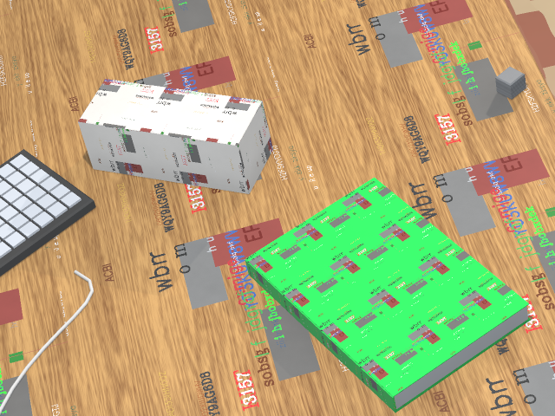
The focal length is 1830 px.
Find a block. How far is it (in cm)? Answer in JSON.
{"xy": [511, 82], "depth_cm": 196.8}
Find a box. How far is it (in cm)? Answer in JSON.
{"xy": [177, 135], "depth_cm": 192.0}
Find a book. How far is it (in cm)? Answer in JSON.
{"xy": [387, 293], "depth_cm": 178.1}
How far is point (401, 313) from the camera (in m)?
1.760
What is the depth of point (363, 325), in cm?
175.6
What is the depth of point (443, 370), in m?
1.719
